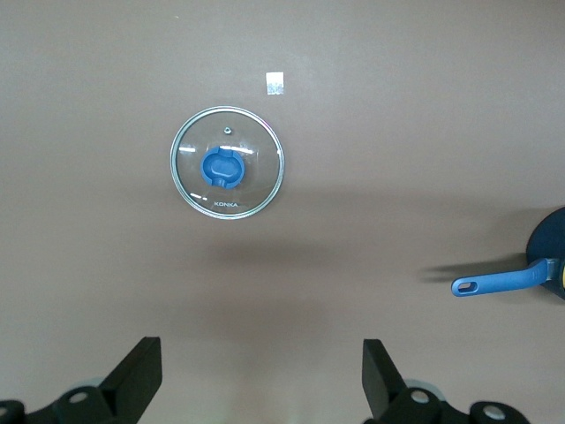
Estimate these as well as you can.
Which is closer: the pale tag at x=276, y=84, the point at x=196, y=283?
That's the pale tag at x=276, y=84.

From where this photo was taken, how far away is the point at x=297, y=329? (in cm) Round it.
I'd say 60 centimetres.

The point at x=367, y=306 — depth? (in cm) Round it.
Roughly 59 centimetres.

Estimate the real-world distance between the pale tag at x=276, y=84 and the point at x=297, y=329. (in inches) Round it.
Just about 16 inches.

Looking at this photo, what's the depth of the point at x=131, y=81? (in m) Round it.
0.49 metres or so.

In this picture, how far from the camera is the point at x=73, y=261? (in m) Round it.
0.56 metres from the camera.

